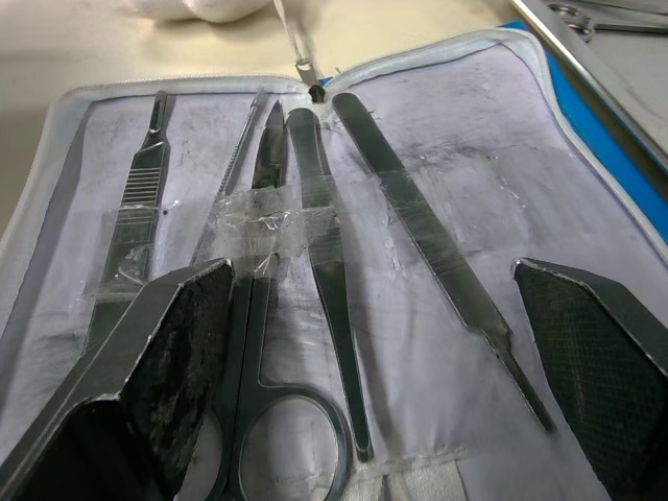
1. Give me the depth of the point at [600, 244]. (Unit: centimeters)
Roughly 9.9 cm.
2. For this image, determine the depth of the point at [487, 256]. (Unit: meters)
It's 0.100 m away.
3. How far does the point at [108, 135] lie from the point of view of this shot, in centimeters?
Looks like 12.6 cm.
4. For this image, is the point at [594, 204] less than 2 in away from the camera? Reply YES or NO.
NO.
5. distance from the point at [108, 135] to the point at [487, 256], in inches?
Roughly 4.6 in.
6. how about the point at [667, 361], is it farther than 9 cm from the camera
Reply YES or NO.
NO.
